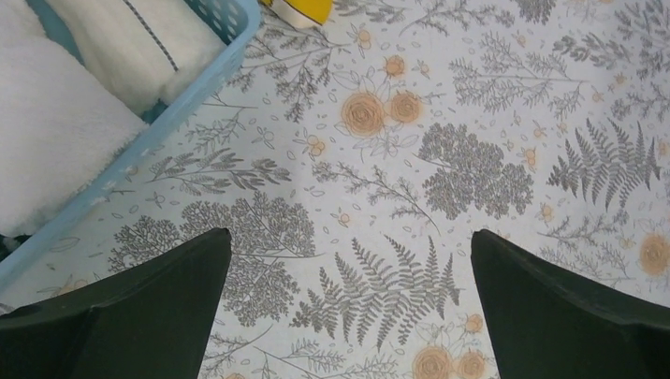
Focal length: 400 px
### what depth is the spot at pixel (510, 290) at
Around 11.1 cm.

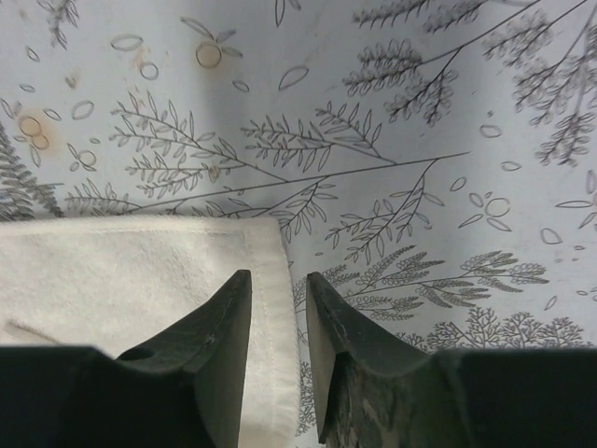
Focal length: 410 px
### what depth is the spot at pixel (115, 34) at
Around 13.5 cm.

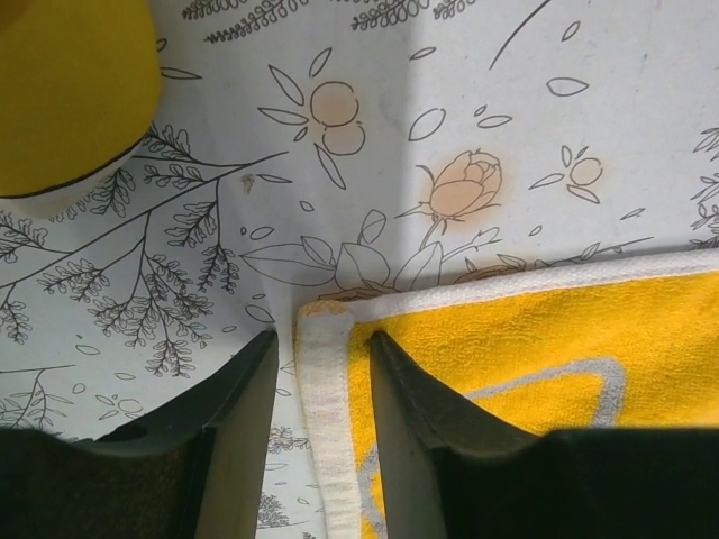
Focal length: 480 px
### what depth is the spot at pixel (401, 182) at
Around 11.9 cm.

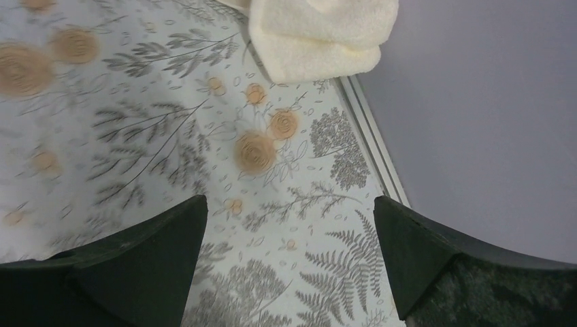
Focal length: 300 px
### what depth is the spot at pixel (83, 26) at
Around 22.3 cm.

